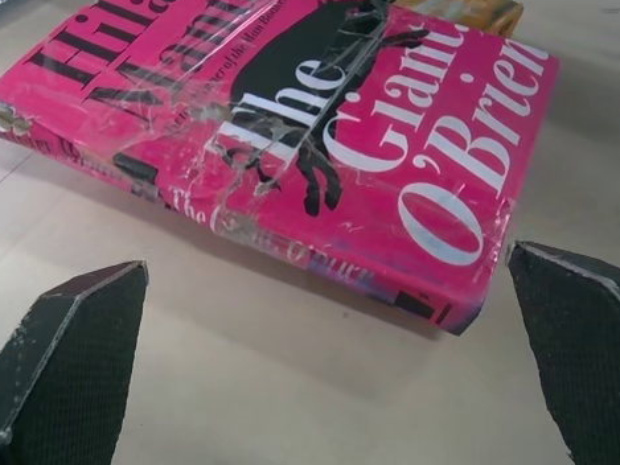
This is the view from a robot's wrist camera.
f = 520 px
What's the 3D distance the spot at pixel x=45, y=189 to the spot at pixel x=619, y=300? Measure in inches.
9.1 in.
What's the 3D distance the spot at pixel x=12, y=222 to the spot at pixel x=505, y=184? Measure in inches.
8.1 in.
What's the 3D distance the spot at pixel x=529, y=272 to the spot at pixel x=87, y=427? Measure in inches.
3.1 in.
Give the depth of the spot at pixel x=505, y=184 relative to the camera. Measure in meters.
0.200 m.
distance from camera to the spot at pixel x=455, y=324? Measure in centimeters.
18.2 cm.
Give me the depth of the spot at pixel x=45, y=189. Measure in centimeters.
23.2 cm.
